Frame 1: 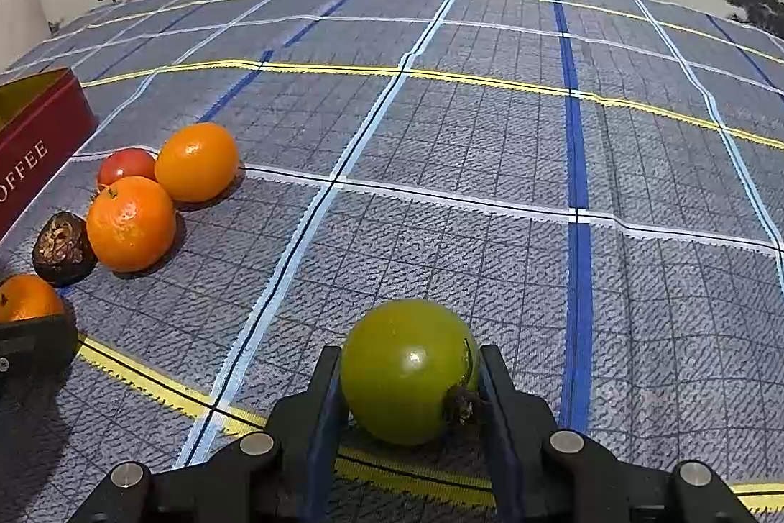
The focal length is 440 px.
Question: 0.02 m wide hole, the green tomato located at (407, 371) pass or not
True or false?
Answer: false

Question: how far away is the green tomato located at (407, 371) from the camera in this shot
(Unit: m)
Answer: about 0.092 m

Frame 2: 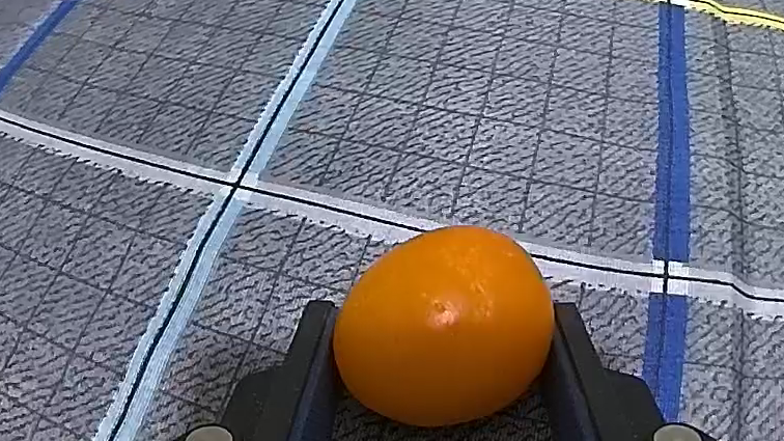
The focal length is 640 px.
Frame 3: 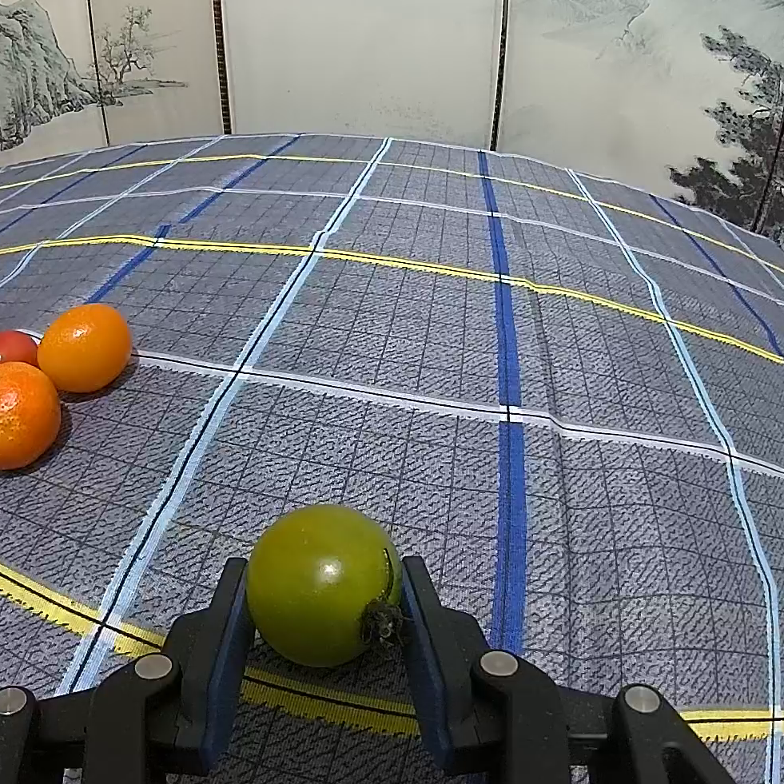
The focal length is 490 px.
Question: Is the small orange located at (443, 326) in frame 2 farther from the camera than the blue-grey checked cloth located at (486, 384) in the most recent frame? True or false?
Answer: false

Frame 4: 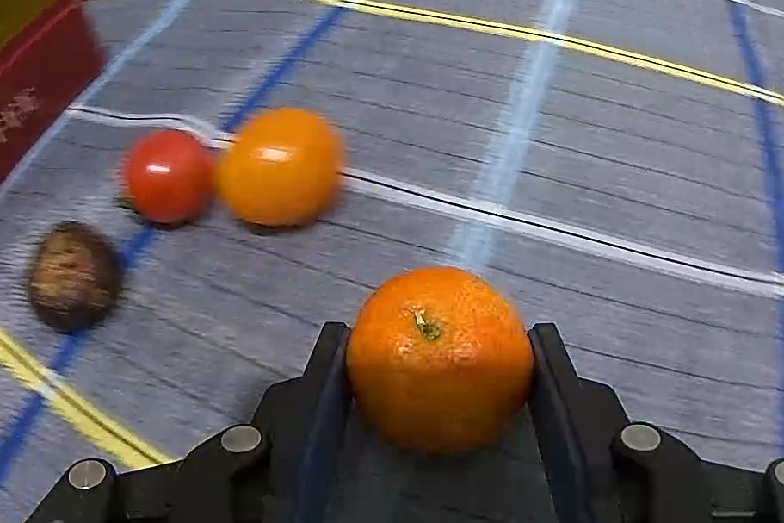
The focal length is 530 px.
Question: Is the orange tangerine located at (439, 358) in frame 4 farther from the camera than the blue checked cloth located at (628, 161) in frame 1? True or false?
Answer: false

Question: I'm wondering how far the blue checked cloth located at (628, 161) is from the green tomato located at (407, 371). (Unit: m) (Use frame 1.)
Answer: about 0.161 m

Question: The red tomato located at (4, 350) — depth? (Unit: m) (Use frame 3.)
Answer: about 0.167 m

